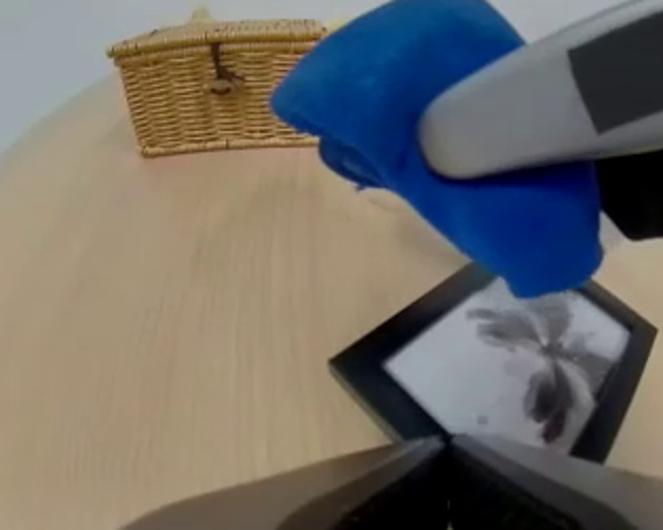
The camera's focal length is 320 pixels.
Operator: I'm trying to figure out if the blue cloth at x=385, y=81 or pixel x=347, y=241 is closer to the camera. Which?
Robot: The blue cloth at x=385, y=81
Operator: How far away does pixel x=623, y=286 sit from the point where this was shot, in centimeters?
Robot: 16.6 centimeters
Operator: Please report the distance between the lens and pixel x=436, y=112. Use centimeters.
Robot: 9.5 centimeters
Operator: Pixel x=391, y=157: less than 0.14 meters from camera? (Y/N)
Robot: Y
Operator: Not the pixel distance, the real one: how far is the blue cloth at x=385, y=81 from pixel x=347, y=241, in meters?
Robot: 0.111 meters
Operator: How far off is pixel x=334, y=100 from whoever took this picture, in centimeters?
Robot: 10.8 centimeters
